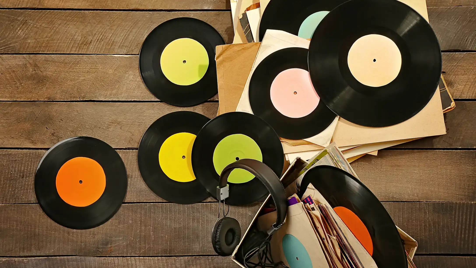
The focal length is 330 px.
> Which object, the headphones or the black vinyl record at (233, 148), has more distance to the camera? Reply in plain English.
The black vinyl record is the more distant one.
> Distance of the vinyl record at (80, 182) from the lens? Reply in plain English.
Estimated at 70.3 centimetres.
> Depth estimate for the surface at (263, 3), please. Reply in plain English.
Roughly 69.3 centimetres from the viewpoint.
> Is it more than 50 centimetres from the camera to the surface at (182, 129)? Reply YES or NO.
YES
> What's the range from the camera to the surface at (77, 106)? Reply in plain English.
73.5 centimetres.
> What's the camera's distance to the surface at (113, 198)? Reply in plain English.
Looks like 71.1 centimetres.
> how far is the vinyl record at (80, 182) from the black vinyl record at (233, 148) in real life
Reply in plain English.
Close to 33.3 centimetres.
